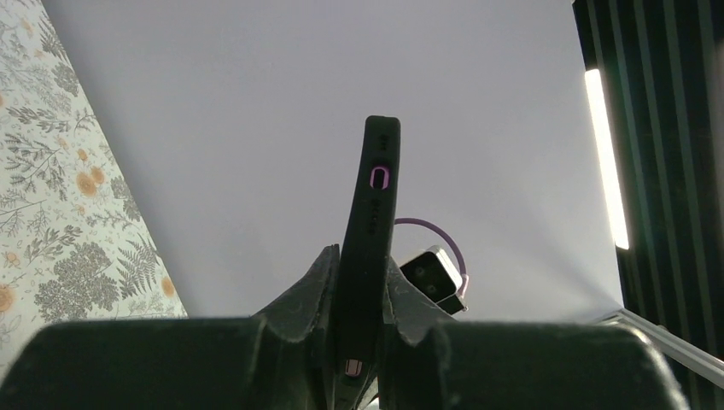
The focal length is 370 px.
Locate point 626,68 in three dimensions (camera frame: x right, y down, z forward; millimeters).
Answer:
(1454, -776, 2011)

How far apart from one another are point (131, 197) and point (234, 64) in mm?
320

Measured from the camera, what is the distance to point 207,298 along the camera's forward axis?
30.63 inches

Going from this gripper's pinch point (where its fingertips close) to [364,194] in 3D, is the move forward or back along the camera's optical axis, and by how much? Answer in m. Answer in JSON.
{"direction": "back", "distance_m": 0.044}

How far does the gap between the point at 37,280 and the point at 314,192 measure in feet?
1.48

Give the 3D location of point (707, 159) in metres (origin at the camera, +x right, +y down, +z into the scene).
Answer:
(1.658, -0.239, 1.754)

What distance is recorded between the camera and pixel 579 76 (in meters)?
0.75

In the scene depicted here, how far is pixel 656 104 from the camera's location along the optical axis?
1.92m

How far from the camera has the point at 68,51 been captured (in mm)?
654

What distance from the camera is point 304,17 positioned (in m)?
0.69

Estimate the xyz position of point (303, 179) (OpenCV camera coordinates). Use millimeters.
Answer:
(-123, -60, 753)

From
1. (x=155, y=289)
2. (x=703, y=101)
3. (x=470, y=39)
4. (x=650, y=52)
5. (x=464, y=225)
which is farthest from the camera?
(x=650, y=52)

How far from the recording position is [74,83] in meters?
0.64

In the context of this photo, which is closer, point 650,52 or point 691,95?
point 691,95

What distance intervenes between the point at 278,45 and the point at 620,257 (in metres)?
2.79

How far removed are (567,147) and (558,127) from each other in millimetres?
47

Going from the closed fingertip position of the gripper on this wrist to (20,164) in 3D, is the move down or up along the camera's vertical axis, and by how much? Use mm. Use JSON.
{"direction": "up", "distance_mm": 76}

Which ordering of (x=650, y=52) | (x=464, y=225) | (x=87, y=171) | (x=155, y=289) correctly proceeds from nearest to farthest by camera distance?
(x=87, y=171) < (x=155, y=289) < (x=464, y=225) < (x=650, y=52)

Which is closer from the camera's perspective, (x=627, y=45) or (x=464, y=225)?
(x=464, y=225)

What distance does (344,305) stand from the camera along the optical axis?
0.09 metres

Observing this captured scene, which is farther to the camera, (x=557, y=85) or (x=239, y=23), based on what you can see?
(x=557, y=85)

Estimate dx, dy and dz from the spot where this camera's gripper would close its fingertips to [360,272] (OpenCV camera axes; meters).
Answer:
(0.001, -0.002, -0.053)

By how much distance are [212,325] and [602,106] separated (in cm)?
276.6

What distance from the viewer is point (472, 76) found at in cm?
73.7

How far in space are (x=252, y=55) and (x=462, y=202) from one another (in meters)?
0.52

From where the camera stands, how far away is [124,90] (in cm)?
68.8

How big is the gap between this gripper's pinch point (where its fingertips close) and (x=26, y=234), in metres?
0.51
